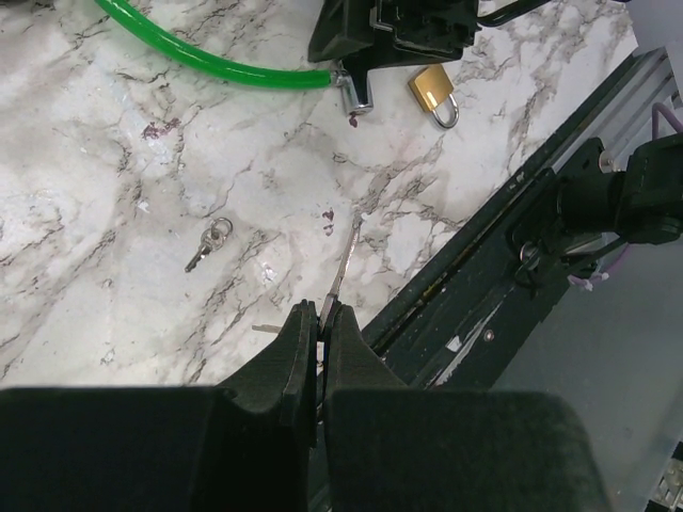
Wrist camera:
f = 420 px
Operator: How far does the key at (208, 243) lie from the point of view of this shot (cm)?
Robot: 28.3
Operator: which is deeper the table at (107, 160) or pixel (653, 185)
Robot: pixel (653, 185)
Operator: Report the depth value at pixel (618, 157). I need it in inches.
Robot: 21.0
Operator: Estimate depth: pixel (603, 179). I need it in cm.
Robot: 41.9
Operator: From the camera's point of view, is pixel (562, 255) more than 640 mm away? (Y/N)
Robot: N.
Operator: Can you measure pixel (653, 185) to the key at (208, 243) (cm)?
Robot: 37.1
